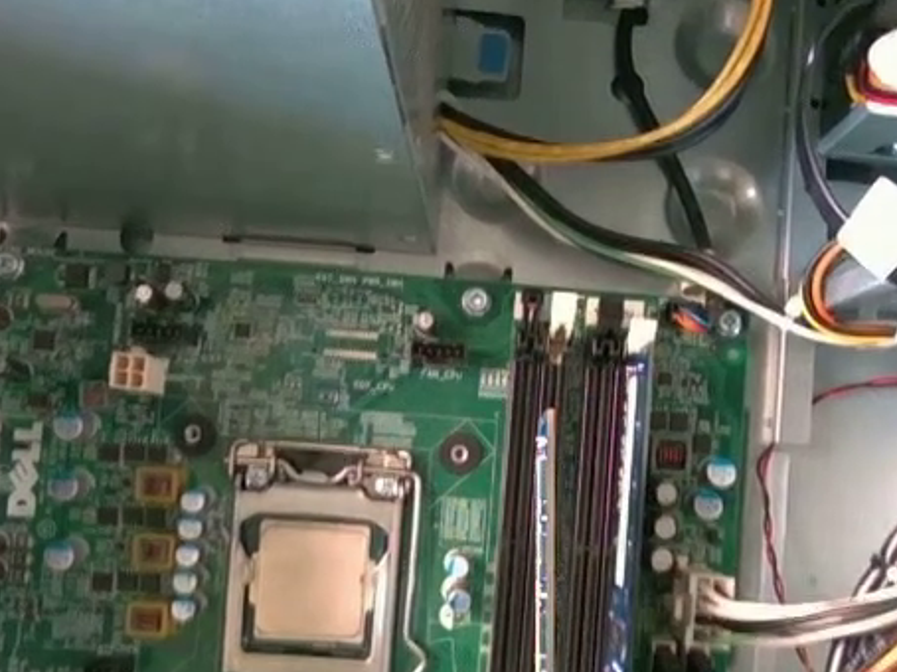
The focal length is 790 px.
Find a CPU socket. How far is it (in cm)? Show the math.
Location: (319, 510)
Endpoints: (230, 564), (400, 570)
Apparent span = √((400 - 230)² + (570 - 564)²) = 170 px
Physical span ≈ 4.7 cm
Depth = focal length × physical span / apparent span = 790 × 4.7 / 170 = 21.8 cm
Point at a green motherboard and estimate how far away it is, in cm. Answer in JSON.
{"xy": [174, 431], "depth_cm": 22.0}
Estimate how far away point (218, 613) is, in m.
0.217
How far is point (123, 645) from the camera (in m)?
0.218
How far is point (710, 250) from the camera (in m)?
0.231
